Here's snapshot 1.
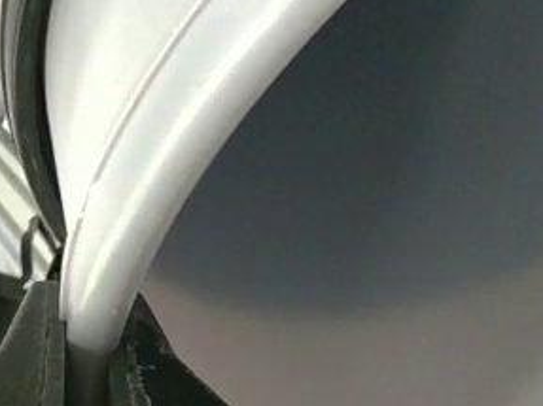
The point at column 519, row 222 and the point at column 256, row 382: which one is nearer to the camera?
The point at column 256, row 382
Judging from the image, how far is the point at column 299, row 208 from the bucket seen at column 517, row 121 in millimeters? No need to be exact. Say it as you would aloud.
Sixty-two millimetres
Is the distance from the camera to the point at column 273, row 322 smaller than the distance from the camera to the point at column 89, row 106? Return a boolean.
False
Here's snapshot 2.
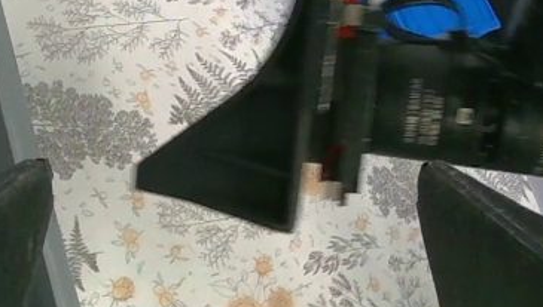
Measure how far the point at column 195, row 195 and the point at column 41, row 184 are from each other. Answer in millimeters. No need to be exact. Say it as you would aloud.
One hundred thirty-nine millimetres
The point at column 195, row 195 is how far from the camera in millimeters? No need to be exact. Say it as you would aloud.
Two hundred eighty-three millimetres
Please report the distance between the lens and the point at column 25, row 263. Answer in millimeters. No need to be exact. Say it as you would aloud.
One hundred thirty-six millimetres
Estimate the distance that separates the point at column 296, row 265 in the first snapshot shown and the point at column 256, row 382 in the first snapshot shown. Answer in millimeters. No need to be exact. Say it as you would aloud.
Thirty millimetres
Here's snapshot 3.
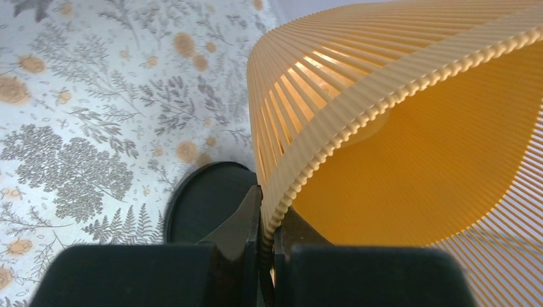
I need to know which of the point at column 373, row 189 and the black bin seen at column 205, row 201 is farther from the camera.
The black bin seen at column 205, row 201
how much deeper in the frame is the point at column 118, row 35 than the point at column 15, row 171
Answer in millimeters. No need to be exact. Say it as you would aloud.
Sixty-seven millimetres
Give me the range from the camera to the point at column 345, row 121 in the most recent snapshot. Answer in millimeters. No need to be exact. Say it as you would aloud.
Eighty millimetres
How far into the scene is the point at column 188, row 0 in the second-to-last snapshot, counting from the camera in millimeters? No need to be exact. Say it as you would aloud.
Six hundred sixty-seven millimetres
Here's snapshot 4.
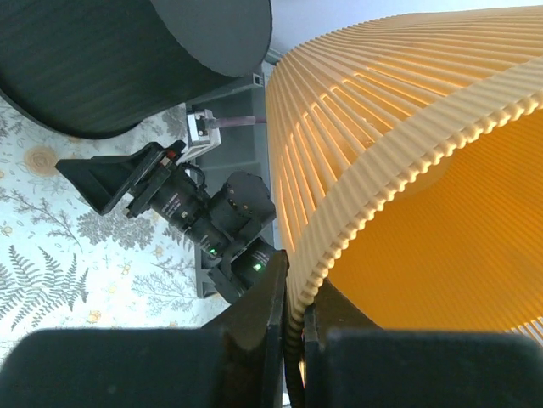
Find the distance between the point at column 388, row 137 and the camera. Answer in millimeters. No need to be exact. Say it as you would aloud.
Eighty-six millimetres
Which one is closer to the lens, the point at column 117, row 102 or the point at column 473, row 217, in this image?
The point at column 473, row 217
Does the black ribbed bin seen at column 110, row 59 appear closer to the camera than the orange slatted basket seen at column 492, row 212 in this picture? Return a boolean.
False
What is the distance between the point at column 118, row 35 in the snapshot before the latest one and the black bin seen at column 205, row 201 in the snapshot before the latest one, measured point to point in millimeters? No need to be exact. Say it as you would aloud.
Two hundred eighty-one millimetres
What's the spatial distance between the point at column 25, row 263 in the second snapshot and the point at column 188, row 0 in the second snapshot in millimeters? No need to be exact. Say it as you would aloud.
Five hundred sixty-four millimetres
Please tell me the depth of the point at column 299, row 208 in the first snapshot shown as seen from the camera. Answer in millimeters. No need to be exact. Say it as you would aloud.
One hundred ninety-eight millimetres
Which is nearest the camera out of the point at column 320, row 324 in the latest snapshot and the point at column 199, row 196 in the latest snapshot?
The point at column 320, row 324 in the latest snapshot
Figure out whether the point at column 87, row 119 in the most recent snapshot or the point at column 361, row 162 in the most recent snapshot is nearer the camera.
The point at column 361, row 162 in the most recent snapshot
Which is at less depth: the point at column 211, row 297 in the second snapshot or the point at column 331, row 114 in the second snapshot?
The point at column 331, row 114 in the second snapshot
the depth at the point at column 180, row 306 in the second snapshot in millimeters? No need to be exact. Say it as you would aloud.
Five hundred fifty-two millimetres
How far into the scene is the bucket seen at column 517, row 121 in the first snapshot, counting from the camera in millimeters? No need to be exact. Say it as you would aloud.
Two hundred twenty-one millimetres
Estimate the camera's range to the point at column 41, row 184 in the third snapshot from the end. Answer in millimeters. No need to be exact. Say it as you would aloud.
One hundred forty-five millimetres
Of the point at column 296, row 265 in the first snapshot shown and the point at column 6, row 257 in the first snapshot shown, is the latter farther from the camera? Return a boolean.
True
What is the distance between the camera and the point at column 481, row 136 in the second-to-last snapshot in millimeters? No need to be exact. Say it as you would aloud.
One hundred ninety-six millimetres
